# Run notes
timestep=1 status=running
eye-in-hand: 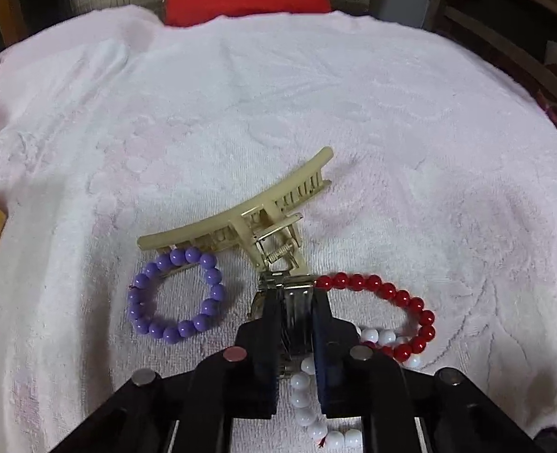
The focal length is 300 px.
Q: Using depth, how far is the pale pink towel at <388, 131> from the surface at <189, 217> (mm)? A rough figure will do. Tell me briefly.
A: Roughly 179 millimetres.
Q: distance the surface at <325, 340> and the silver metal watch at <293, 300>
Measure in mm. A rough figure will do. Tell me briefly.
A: I'd say 36 millimetres.
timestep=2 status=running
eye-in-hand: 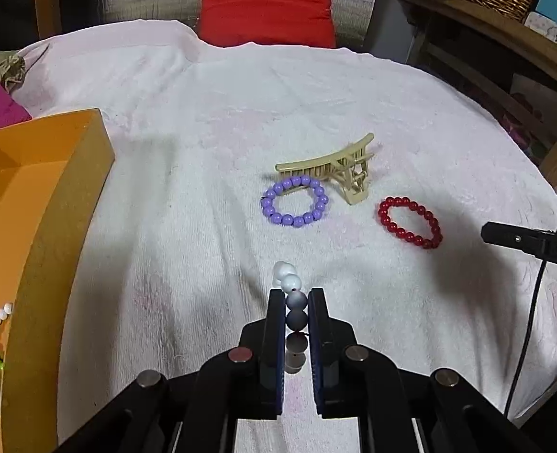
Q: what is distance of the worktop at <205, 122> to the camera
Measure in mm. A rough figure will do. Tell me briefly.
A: Around 335 millimetres.
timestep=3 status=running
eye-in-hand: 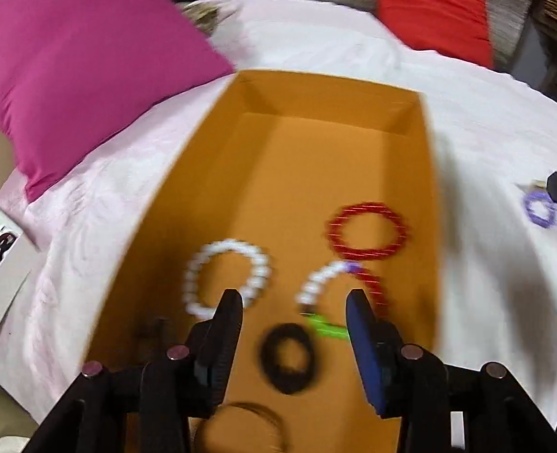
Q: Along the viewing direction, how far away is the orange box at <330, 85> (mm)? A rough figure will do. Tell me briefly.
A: It's roughly 280 millimetres from the lens.
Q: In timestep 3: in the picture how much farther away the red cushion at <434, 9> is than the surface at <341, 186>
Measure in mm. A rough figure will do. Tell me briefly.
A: by 341 millimetres
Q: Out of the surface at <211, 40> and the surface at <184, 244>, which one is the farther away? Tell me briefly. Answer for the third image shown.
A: The surface at <211, 40> is the farther one.
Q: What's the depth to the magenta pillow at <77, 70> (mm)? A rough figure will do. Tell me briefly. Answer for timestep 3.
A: 266 millimetres or so.
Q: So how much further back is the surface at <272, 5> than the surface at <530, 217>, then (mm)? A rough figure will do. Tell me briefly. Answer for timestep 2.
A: Approximately 355 millimetres.
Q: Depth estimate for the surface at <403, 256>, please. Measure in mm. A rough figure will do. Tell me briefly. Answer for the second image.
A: Estimated at 238 millimetres.
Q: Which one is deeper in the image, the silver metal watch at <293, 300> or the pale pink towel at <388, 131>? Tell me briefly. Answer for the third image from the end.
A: The pale pink towel is more distant.
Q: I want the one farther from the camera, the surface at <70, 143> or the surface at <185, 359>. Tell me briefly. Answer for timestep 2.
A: The surface at <70, 143> is the more distant one.
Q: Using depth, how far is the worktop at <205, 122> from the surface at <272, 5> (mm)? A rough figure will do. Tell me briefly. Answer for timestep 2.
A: 597 millimetres or so.
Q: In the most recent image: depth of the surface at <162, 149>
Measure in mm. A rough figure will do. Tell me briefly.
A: Looks like 327 millimetres.
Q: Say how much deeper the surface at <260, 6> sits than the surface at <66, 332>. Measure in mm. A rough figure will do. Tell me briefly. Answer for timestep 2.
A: Approximately 491 millimetres.
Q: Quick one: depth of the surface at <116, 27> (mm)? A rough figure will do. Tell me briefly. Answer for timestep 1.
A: Maybe 371 millimetres.
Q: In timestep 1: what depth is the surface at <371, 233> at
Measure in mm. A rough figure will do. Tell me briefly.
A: Roughly 177 millimetres.
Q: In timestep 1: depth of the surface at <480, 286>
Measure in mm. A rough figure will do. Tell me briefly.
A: That's 156 millimetres.
